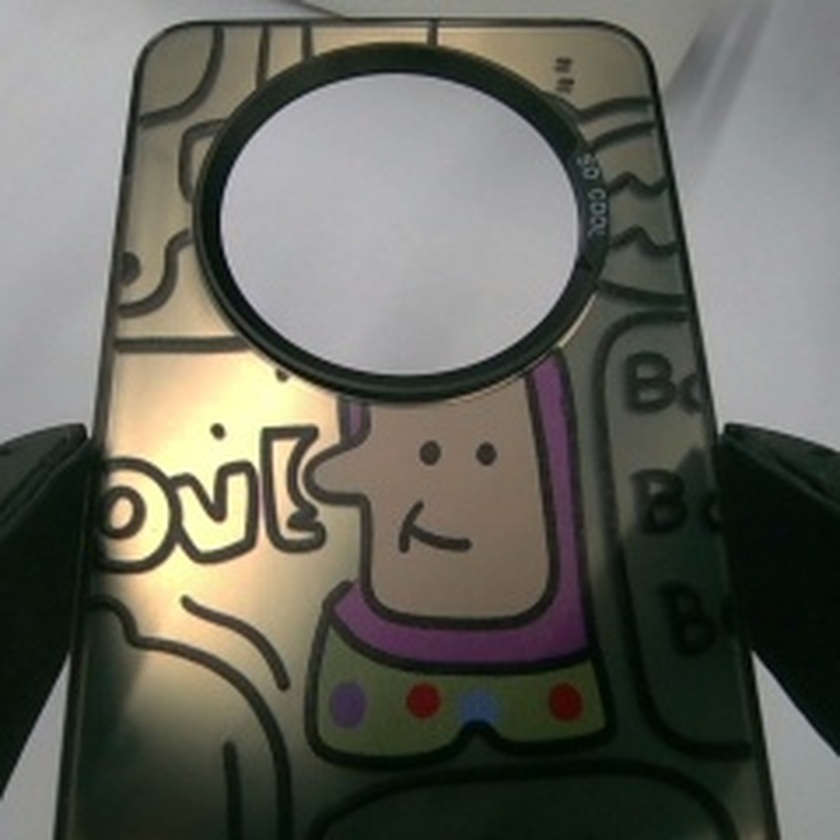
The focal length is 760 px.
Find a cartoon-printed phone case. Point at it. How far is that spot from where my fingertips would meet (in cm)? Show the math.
Where the fingertips would meet: at (383, 471), depth ≈ 11.4 cm
Cartoon-printed phone case: at (407, 645), depth ≈ 7.8 cm
Forward = object depth − fingertip depth = 7.8 − 11.4 = -3.6 cm
Right of the fingertips ≈ 0.0 cm
Down from the fingertips ≈ 1.6 cm
Distance = √(forward² + right² + down²) = √((-3.6)² + 0.0² + 1.6²) = 3.9 cm
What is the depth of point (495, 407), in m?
0.087
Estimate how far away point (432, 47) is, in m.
0.105
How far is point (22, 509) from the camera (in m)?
0.074
